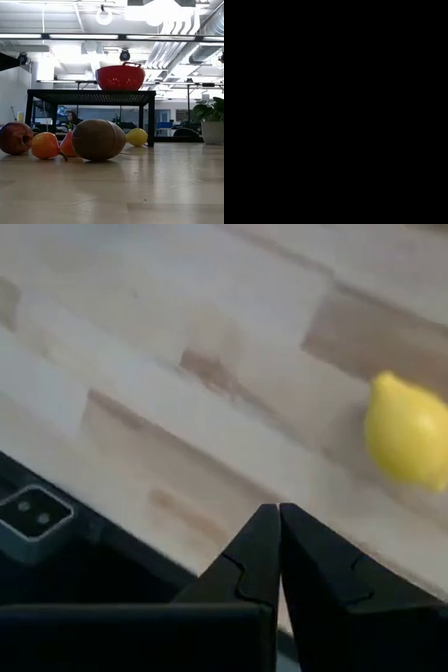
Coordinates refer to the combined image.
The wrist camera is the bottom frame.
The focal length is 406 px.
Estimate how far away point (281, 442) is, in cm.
24.9
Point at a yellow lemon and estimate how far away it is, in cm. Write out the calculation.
Position in the image: (412, 430)
Endpoints: (397, 481), (423, 388)
Size in pixels = sqrt((423 - 397)^2 + (481 - 388)^2) = 97 px
Physical size: about 4.7 cm
Distance from the camera = focal length * physical size / size in pixels = 406 * 4.7 / 97 = 19.7 cm
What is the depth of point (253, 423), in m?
0.251
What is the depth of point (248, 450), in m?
0.258
